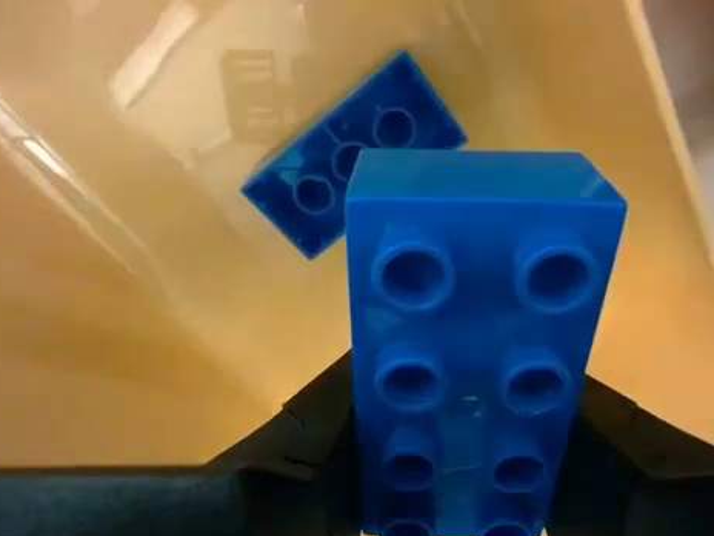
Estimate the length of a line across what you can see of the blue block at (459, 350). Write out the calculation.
Real size ≈ 3.1 cm
Edges: (353, 348), (589, 353)
Size in the image = √((589 - 353)² + (353 - 348)²) = 236 px
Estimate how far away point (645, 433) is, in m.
0.066
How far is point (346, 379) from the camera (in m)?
0.085
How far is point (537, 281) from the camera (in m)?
0.060
